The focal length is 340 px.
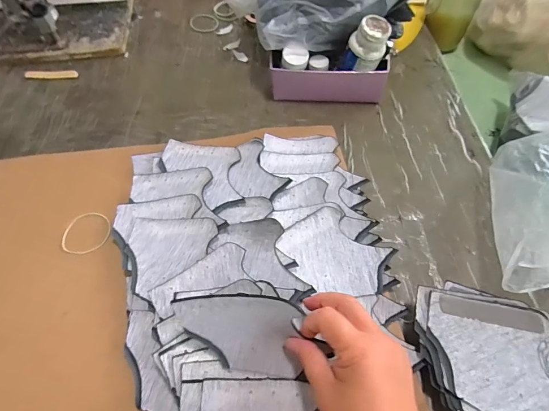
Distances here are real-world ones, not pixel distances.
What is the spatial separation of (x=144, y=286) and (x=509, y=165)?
421 mm

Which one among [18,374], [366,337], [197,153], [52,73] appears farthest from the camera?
[52,73]

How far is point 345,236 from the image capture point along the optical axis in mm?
381

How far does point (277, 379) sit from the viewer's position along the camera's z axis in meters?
0.310

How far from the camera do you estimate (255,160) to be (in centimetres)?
43.6

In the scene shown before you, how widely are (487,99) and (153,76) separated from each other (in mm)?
567

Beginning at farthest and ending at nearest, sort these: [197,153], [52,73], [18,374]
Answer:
[52,73] > [197,153] > [18,374]

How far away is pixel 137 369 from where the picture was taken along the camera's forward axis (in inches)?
12.97

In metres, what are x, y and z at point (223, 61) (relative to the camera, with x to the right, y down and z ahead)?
(-0.087, -0.246, 0.581)

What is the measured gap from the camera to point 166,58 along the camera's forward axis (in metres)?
0.590

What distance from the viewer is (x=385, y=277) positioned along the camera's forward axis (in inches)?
14.40

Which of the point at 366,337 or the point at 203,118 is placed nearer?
the point at 366,337

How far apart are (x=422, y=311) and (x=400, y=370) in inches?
3.50

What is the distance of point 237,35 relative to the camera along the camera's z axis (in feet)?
2.006

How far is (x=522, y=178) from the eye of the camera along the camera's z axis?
0.351m

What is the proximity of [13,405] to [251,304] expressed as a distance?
259 millimetres

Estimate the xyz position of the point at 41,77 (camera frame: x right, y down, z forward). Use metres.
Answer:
(-0.389, -0.215, 0.575)

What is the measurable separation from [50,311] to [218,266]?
19.2 centimetres

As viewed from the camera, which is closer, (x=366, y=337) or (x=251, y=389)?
(x=366, y=337)

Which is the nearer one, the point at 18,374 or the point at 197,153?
the point at 18,374

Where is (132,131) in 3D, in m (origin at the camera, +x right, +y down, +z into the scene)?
(-0.211, -0.110, 0.508)

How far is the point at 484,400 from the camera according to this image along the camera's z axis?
288 millimetres

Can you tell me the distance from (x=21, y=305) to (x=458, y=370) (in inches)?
17.48
